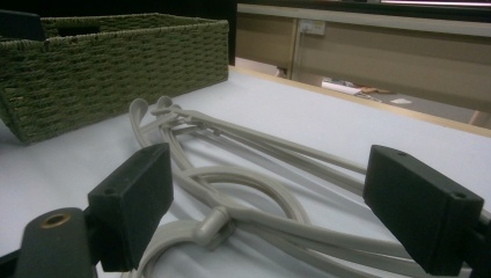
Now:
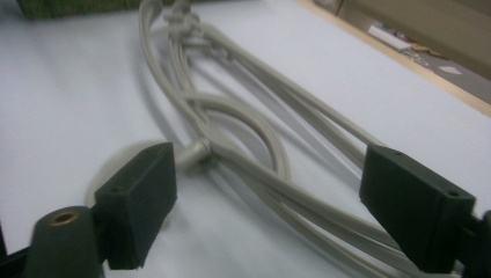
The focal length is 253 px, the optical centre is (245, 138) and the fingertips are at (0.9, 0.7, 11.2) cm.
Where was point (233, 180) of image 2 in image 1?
[254, 241]
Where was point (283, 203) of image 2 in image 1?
[308, 248]
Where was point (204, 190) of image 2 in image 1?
[229, 259]
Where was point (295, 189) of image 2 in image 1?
[315, 229]
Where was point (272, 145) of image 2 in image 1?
[284, 197]
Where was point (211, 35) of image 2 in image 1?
[196, 118]
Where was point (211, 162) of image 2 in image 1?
[229, 230]
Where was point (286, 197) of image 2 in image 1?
[309, 240]
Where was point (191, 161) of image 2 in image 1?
[212, 230]
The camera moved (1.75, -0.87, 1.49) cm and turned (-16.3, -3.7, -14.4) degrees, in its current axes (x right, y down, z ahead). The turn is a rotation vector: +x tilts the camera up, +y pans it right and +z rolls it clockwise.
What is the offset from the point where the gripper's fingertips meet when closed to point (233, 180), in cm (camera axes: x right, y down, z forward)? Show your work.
Match in image 1: (254, 241)
Lens distortion: small
Corrected for the turn = (254, 241) rotated by (16.3, 3.7, 14.4) degrees = (254, 166)
Shift in x = 254 - 233 = 21 px
Pixels from centre = 254 - 245 = 9 px
Depth = (focal length × move right - pixels from centre × move ahead) / shift = (253 × 1.75 - 9 × 1.49) / 21 = (442.75 - 13.41) / 21 = 429.34 / 21 = 20.4 cm
Right of the camera = (x - centre x) × depth / focal length = (233 - 245) × 20.4 / 253 = -1.0 cm
Down from the camera = (y - centre y) × depth / focal length = (180 - 138) × 20.4 / 253 = 3.4 cm
Offset = (right, down, depth) - fingertips = (-1.0, 3.4, 20.4) - (0.9, 0.7, 11.2) = (-1.9, 2.7, 9.2) cm
Would closing now pinch that exact spot? no
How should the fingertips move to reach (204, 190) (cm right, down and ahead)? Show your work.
Match in image 1: (229, 259)
Lens distortion: small
Corrected for the turn = (229, 259) rotated by (16.3, 3.7, 14.4) degrees = (228, 175)
Shift in x = 228 - 204 = 24 px
Pixels from centre = 228 - 245 = -17 px
Depth = (focal length × move right - pixels from centre × move ahead) / shift = (253 × 1.75 - (-17) × 1.49) / 24 = (442.75 - (-25.33)) / 24 = 468.08 / 24 = 19.5 cm
Right of the camera = (x - centre x) × depth / focal length = (204 - 245) × 19.5 / 253 = -3.2 cm
Down from the camera = (y - centre y) × depth / focal length = (190 - 138) × 19.5 / 253 = 4.0 cm
Offset = (right, down, depth) - fingertips = (-3.2, 4.0, 19.5) - (0.9, 0.7, 11.2) = (-4.1, 3.3, 8.3) cm
Would closing now pinch that exact spot? no
